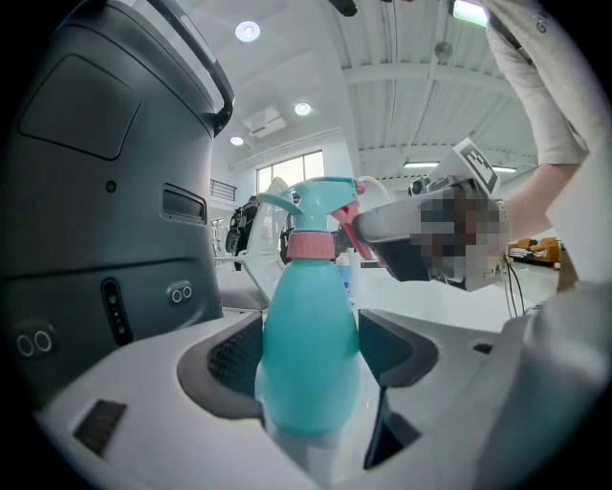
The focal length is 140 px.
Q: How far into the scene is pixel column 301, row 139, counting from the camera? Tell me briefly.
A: Maybe 14.1ft.
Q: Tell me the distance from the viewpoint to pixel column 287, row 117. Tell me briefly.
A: 12.2ft or so.
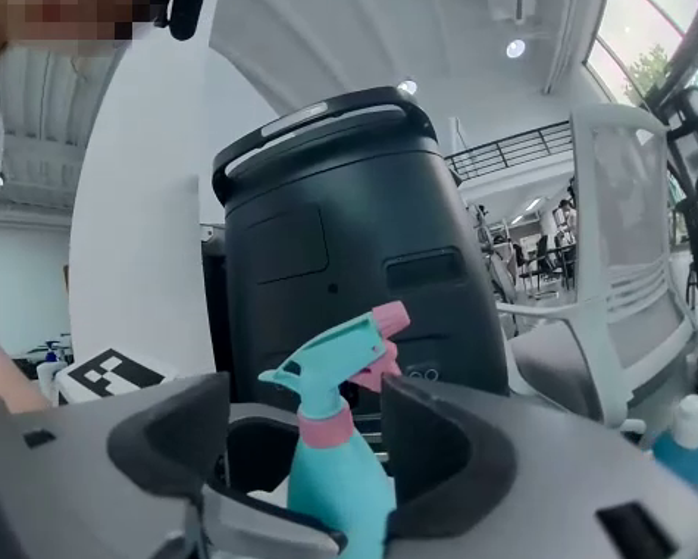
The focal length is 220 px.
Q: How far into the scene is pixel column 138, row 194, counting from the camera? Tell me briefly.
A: Maybe 0.9ft.
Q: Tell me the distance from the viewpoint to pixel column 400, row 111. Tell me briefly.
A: 1.2ft or so.
